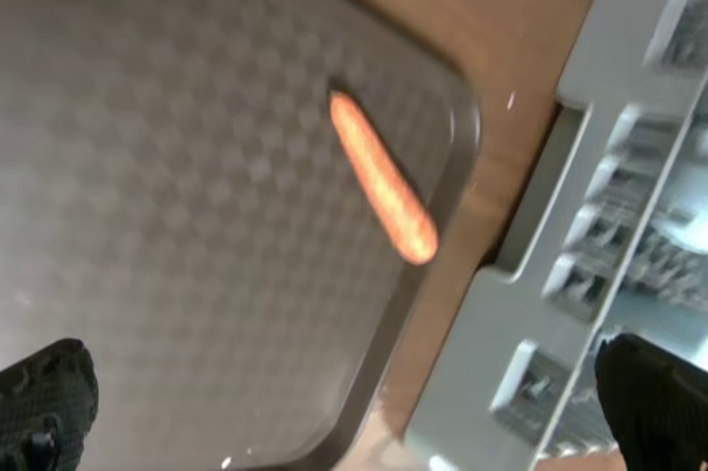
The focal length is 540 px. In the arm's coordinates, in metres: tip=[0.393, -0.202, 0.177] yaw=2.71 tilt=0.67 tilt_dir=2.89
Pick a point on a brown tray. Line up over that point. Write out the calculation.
Brown tray: pixel (84, 182)
Where the gripper would land: (81, 141)
Error right in the image ≈ -0.002 m
Error up in the image ≈ -0.019 m
Image right, in the arm's axes = (cos(yaw), sin(yaw)) = (cos(2.71), sin(2.71)) = (-0.908, 0.418)
Image up, in the arm's axes = (-sin(yaw), cos(yaw)) = (-0.418, -0.908)
Move = error right × image right + error up × image up = -0.002 × (-0.908, 0.418) + (-0.019) × (-0.418, -0.908) = (0.010, 0.016) m
Goal = tip + move = (0.393, -0.202) + (0.010, 0.016) = (0.403, -0.186) m
Distance to move = √(0.010² + 0.016²) = 0.019 m
Already lined up (within 0.02 m)? 0.019 < 0.02, so yes
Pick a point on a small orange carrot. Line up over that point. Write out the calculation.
Small orange carrot: pixel (398, 207)
Where the gripper would land: (81, 141)
Error right in the image ≈ 0.169 m
Error up in the image ≈ -0.065 m
Image right, in the arm's axes = (cos(yaw), sin(yaw)) = (cos(2.71), sin(2.71)) = (-0.908, 0.418)
Image up, in the arm's axes = (-sin(yaw), cos(yaw)) = (-0.418, -0.908)
Move = error right × image right + error up × image up = 0.169 × (-0.908, 0.418) + (-0.065) × (-0.418, -0.908) = (-0.126, 0.130) m
Goal = tip + move = (0.393, -0.202) + (-0.126, 0.130) = (0.267, -0.072) m
Distance to move = √((-0.126)² + 0.130²) = 0.181 m
Already lined up (within 0.02 m)? 0.181 ≥ 0.02, so no
